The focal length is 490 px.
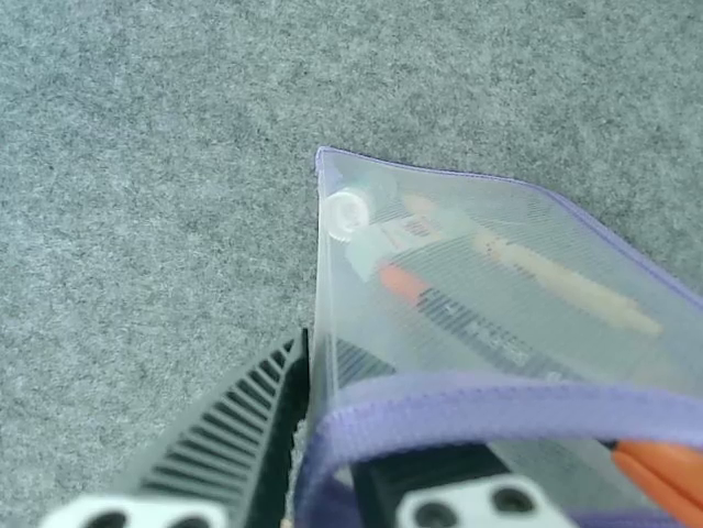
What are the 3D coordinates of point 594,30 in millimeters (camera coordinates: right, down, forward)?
(145, -138, 294)

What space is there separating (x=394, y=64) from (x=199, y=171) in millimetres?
126

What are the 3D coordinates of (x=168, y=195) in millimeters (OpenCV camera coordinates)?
(-98, -38, 270)

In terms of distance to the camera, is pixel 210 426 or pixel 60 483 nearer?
pixel 210 426

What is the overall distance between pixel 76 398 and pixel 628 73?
0.358 m

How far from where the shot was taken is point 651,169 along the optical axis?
0.947ft

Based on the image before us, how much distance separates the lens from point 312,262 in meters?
0.271

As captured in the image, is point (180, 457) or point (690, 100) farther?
point (690, 100)

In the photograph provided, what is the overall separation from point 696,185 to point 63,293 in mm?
359

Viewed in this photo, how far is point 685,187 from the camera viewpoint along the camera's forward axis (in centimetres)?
28.9

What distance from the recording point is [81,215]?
26.6 centimetres

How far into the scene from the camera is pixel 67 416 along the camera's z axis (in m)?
0.257

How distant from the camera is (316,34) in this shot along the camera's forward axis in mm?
282

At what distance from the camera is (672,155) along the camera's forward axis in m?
0.290

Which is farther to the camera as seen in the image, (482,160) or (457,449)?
(482,160)

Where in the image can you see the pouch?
(494,331)

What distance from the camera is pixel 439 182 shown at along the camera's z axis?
269 mm

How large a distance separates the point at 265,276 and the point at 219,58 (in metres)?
0.124
